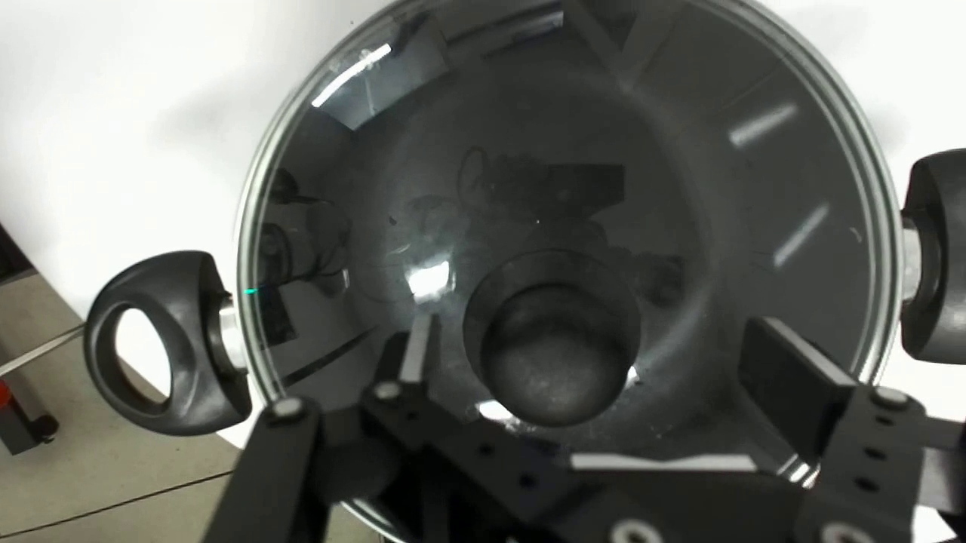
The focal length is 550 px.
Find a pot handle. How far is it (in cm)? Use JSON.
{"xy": [169, 287], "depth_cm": 23.3}
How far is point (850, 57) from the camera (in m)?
0.29
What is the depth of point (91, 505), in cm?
131.6
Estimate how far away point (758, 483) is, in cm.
9.3
